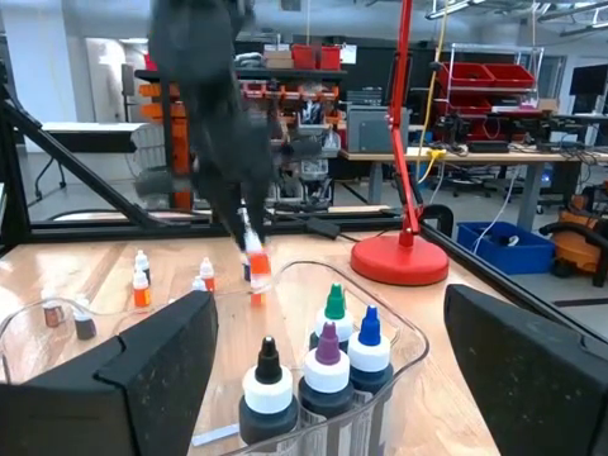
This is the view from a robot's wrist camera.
Q: What depth would a depth sensor at the camera report for the spot at pixel (500, 199)? In centimetres, please. Round it. Write numbers in words.
A: three hundred seventy centimetres
Q: Tell me which of the spot at pixel (469, 177) and the spot at pixel (557, 143) sits nearer to the lens.
A: the spot at pixel (557, 143)
Q: From where this photo was taken, how far away is the spot at pixel (593, 265)? In centimetres, please. Round it. Write numbers in words.
A: two hundred forty-seven centimetres
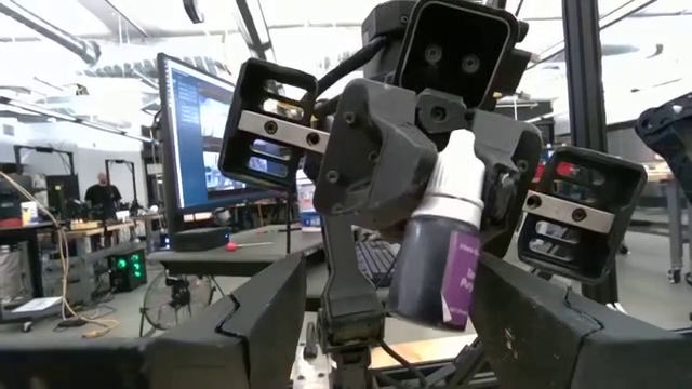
Q: What depth would a depth sensor at the camera report for the spot at pixel (45, 136)? In centimetres, please. Round it. Write numbers in words.
A: four hundred forty-two centimetres
Q: Tell me which of the spot at pixel (128, 107) and the spot at pixel (214, 351) sits nearer to the lens.
A: the spot at pixel (214, 351)
Q: From where this photo was taken, how far away is the spot at pixel (10, 185)? In centimetres, please. Round it. Write numbers in words.
A: three hundred forty-nine centimetres
